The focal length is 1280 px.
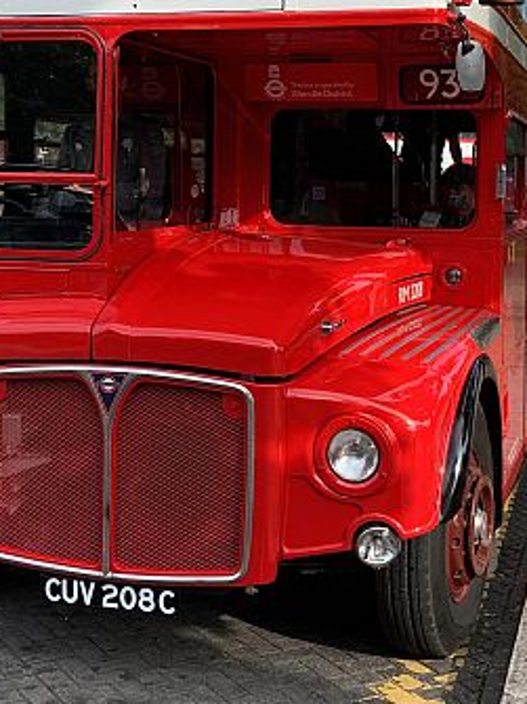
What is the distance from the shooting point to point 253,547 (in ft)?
14.2

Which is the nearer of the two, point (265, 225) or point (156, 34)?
point (156, 34)

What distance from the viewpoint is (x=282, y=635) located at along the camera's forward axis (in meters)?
5.25

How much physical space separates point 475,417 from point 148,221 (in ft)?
5.20

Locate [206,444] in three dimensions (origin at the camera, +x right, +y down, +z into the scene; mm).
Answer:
(-192, 305, 4375)

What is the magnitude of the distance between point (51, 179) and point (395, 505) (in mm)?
1867

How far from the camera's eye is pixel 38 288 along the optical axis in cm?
505

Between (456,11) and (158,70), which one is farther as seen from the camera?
(158,70)

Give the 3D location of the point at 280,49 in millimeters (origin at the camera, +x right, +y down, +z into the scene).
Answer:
(80, -1411, 5871)

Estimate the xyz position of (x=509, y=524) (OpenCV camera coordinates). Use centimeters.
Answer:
(133, 92, 713)

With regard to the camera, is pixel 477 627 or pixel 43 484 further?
pixel 477 627

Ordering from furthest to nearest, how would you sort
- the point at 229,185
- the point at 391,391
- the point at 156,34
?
the point at 229,185, the point at 156,34, the point at 391,391

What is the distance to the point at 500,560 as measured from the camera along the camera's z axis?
649 centimetres

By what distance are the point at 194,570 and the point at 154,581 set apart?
5.5 inches

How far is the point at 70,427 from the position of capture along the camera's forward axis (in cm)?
450

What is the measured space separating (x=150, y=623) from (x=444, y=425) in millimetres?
1649

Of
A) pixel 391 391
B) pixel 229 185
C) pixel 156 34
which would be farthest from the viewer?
pixel 229 185

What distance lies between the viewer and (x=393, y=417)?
4.26 m

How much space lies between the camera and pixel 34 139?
4.97 m

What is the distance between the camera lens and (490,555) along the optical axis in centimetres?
552

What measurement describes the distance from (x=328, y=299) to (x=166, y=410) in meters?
0.74

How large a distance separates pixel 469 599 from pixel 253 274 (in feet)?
5.03

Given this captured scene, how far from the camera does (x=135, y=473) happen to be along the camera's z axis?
14.6 feet
